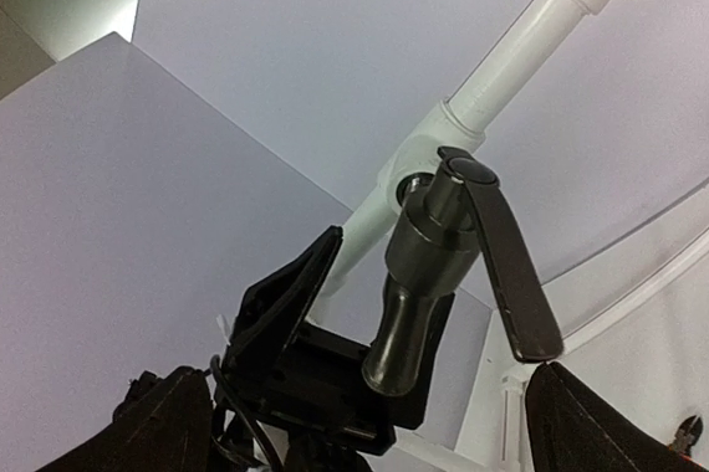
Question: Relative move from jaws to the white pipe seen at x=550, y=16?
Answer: 89 mm to the right, 75 mm up, 140 mm forward

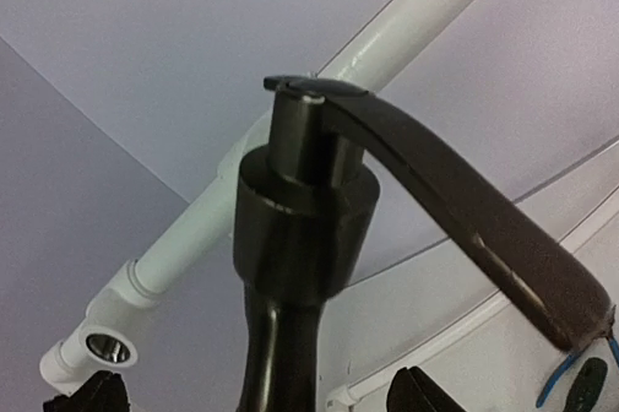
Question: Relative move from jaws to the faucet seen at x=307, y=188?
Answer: 12 mm to the right, 42 mm up, 28 mm forward

